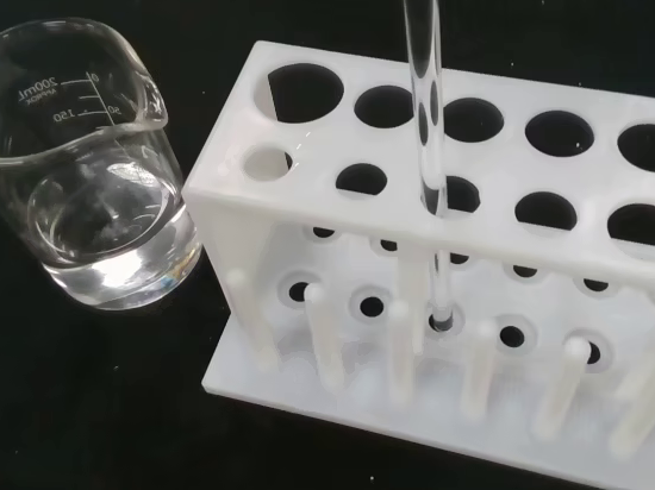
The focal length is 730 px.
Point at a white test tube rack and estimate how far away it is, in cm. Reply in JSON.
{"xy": [567, 371], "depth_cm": 22.1}
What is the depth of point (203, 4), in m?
0.41
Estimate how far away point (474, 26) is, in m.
0.39
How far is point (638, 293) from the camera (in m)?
0.29
